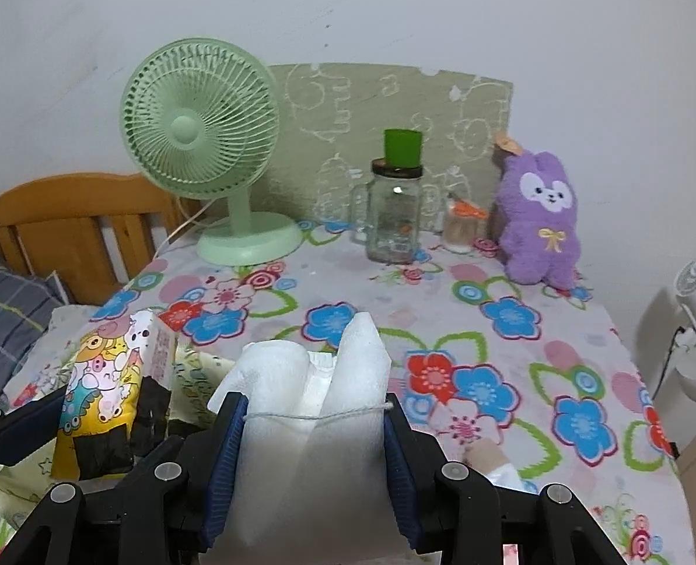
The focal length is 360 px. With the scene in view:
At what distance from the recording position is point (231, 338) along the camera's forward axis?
371 millimetres

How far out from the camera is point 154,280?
0.468 m

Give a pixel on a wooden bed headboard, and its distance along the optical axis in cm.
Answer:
(68, 221), 69.0 cm

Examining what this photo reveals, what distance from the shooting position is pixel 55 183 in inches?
24.97

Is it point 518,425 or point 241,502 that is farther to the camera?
point 518,425

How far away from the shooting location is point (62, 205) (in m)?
0.664

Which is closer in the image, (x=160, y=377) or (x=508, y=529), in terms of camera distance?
(x=508, y=529)

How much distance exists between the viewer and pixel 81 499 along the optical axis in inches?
2.11

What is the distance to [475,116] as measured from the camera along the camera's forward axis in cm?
51.9

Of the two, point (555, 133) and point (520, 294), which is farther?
point (555, 133)

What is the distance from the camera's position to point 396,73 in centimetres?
50.4

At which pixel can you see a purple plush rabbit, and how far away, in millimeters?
(540, 216), 466 millimeters

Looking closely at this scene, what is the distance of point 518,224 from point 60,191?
959 mm

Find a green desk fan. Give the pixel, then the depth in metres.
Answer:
[209, 145], 0.376 metres

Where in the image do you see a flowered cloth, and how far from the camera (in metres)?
(488,333), 0.389 metres

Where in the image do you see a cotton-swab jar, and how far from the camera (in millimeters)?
(460, 227), 536 millimeters

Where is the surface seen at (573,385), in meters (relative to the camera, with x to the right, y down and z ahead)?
(0.244, 0.102, 0.317)

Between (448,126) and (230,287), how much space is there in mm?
423

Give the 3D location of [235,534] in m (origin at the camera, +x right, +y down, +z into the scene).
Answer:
(-0.031, 0.073, 0.081)

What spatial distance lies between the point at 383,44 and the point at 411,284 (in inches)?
15.04

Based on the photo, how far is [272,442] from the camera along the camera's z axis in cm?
9.8

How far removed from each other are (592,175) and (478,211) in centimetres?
26.7
